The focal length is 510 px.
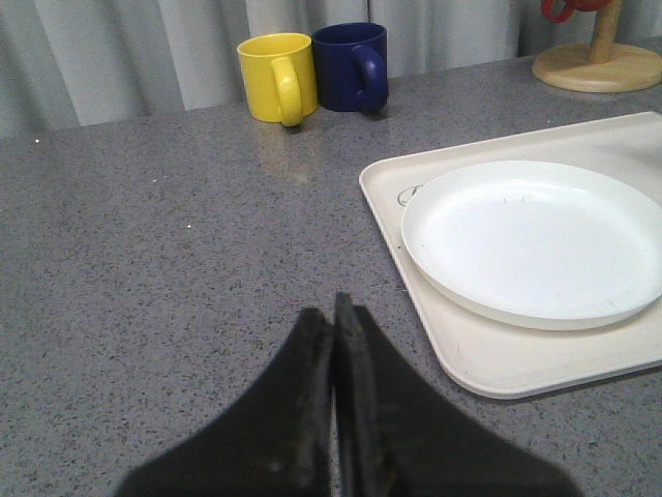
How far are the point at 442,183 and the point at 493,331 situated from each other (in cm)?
15.2

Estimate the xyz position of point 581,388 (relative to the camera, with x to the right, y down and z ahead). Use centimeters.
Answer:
(13.6, 8.9, 27.9)

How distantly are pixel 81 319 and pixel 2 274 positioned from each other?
10.8 centimetres

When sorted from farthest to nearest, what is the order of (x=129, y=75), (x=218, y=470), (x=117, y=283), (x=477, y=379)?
(x=129, y=75), (x=117, y=283), (x=477, y=379), (x=218, y=470)

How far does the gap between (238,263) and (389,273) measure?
0.388 feet

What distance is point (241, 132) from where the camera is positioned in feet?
1.964

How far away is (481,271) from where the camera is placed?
35.6 cm

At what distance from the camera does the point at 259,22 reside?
62.9cm

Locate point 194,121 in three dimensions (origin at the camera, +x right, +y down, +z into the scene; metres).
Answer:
(-0.172, -0.130, 0.639)

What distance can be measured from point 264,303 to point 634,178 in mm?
328

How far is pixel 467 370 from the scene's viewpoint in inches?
11.58

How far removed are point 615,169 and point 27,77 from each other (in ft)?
2.278

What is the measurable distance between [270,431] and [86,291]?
36.6 centimetres

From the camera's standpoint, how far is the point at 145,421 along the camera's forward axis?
11.40 inches

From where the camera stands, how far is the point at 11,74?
0.650 m

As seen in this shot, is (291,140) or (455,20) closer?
(291,140)

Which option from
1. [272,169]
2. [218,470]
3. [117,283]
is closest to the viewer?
[218,470]

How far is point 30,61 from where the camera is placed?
0.653 m

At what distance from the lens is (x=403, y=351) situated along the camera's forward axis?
31.1 cm

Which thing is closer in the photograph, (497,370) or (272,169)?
(497,370)

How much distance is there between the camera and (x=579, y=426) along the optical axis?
0.856 ft

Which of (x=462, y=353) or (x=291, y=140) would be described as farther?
(x=291, y=140)

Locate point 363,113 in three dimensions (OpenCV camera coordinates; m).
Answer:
(0.038, -0.134, 0.607)
